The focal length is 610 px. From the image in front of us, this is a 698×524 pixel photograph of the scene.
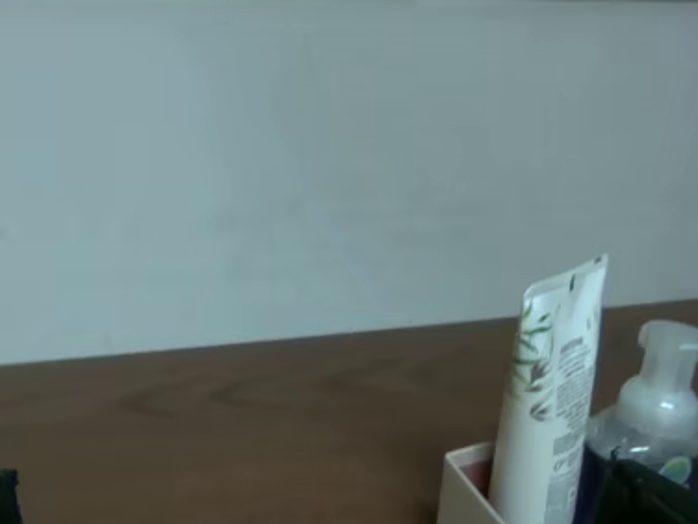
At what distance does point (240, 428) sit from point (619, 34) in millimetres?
558

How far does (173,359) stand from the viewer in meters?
0.63

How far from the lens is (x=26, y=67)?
1.697 ft

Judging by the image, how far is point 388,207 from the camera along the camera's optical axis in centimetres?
65.9

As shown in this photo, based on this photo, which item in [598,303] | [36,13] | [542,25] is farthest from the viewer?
[542,25]

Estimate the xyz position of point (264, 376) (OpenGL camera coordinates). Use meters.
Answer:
(-0.087, -0.117, -0.608)

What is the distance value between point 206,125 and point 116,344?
10.01 inches

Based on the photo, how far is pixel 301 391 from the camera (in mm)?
585

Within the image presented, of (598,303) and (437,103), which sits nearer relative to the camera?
(598,303)

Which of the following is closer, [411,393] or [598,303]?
[598,303]

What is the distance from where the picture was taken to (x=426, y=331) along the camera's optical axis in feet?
2.34

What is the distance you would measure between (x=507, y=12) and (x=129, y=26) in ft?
1.21

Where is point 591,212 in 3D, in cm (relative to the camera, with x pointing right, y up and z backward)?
(28.1, 5.7, -73.3)

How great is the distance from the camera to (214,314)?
0.65 meters

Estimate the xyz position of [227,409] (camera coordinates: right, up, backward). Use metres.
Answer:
(-0.114, -0.137, -0.549)

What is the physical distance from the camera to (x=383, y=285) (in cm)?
69.2

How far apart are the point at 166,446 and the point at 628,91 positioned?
60.5 cm

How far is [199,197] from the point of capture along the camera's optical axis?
23.58 inches

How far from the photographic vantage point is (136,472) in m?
0.46

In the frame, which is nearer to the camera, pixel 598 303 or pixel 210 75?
pixel 598 303

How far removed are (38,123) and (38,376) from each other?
0.25m

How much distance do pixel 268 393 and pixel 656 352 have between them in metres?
0.34

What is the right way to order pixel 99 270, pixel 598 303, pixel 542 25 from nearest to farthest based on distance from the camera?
pixel 598 303, pixel 99 270, pixel 542 25
